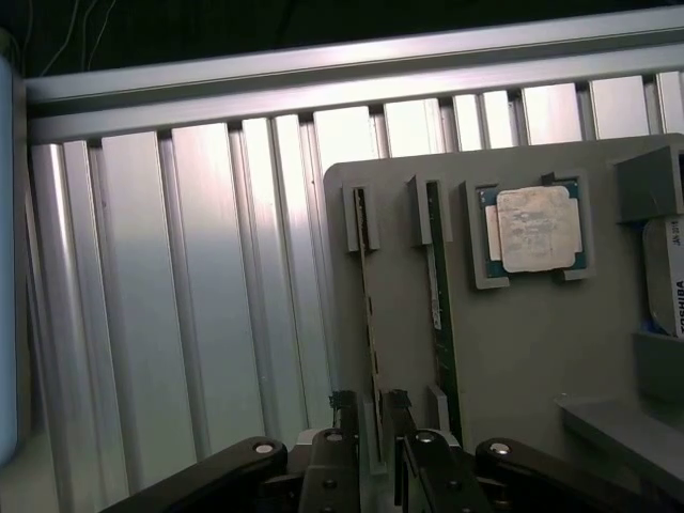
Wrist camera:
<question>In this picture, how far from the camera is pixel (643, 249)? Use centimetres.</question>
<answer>I'd say 22.5 centimetres.</answer>
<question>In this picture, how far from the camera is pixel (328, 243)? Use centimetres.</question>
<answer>I'd say 23.4 centimetres.</answer>
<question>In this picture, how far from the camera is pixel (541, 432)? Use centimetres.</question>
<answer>I'd say 22.8 centimetres.</answer>
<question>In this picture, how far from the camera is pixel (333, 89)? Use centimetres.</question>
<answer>I'd say 23.8 centimetres.</answer>
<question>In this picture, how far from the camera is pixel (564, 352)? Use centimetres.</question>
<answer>I'd say 22.9 centimetres.</answer>
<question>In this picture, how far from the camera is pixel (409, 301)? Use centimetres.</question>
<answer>I'd say 22.8 centimetres.</answer>
